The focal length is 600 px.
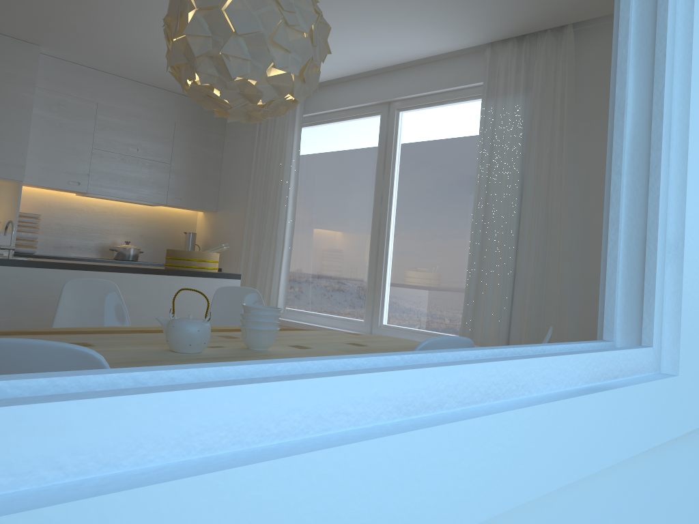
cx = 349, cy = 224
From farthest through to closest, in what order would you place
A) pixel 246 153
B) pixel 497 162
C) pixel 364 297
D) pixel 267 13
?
1. pixel 246 153
2. pixel 364 297
3. pixel 497 162
4. pixel 267 13

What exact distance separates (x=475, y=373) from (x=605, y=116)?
3.68 meters

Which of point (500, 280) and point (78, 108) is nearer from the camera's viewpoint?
point (500, 280)

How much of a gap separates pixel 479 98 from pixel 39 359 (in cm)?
395

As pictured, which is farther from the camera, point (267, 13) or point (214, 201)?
point (214, 201)

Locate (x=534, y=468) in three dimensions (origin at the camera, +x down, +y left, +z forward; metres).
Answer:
(0.17, -0.13, 0.42)

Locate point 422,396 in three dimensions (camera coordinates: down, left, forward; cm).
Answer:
(10, -4, 36)

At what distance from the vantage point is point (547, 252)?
3.77 metres

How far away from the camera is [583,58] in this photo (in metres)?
3.82

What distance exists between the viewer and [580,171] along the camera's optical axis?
12.3ft

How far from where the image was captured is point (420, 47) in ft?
14.4

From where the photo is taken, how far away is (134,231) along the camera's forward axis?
6.29 m

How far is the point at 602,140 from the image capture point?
3.67m

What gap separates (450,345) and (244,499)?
1336mm

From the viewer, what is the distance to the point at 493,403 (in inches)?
16.2

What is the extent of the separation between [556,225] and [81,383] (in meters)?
3.77

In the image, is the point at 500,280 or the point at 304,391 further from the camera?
the point at 500,280

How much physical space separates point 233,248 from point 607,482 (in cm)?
584

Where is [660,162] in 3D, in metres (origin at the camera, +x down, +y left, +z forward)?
(-0.07, -0.33, 0.65)

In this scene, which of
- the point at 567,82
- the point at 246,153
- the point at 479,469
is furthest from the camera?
the point at 246,153

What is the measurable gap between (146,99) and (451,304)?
3647mm

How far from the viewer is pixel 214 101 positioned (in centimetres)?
225

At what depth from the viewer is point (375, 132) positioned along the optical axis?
5147mm
